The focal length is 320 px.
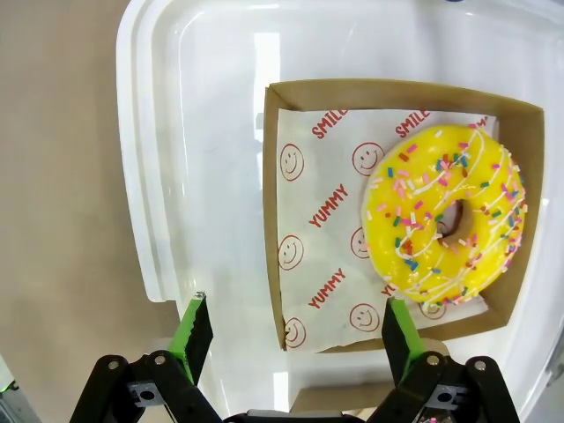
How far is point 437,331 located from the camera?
0.162 meters

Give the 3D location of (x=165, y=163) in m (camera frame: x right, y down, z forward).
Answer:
(-0.059, -0.028, 0.151)

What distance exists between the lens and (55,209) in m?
0.180

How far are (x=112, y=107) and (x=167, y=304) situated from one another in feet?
0.420

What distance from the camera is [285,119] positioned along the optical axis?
149mm

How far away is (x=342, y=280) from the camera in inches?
6.73

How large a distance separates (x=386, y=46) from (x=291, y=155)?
2.92 inches

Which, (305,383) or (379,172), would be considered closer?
(379,172)

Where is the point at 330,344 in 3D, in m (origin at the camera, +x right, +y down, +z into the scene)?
(0.025, 0.066, 0.158)

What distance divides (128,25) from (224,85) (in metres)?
0.059

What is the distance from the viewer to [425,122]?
0.487ft

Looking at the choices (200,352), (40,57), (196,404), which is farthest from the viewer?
(40,57)

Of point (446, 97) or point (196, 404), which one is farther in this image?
point (446, 97)

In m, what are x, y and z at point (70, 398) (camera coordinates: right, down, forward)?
(-0.220, 0.187, 0.241)

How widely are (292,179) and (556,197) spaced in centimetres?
18.3

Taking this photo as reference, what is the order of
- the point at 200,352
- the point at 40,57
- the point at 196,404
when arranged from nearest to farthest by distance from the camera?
the point at 196,404 < the point at 200,352 < the point at 40,57

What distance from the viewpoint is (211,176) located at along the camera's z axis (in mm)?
161

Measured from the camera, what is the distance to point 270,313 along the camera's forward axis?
0.184 metres

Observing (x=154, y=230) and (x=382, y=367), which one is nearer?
(x=154, y=230)

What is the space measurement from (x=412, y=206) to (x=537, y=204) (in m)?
0.079

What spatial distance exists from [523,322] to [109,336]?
320 mm

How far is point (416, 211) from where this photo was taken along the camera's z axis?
13.3 cm

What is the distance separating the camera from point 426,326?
0.167m
